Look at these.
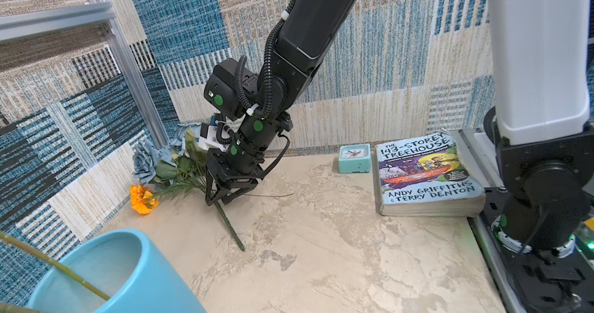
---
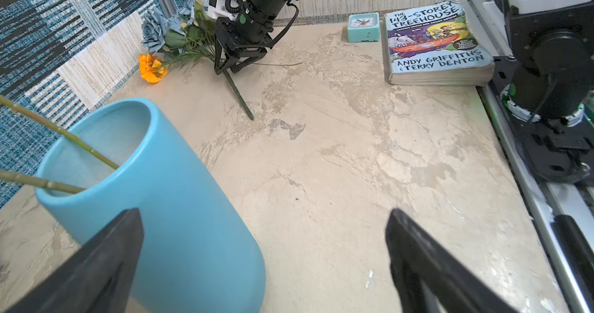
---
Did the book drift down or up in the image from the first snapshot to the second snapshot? up
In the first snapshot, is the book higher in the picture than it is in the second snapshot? no
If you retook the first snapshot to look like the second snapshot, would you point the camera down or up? down
